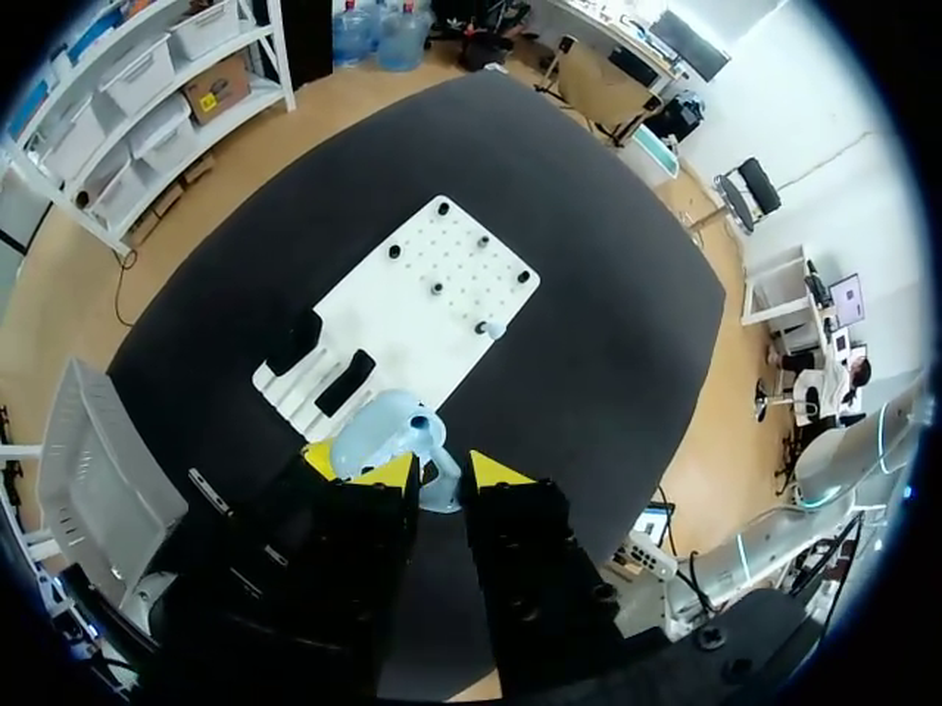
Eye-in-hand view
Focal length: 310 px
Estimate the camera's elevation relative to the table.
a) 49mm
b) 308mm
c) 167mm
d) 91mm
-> b) 308mm
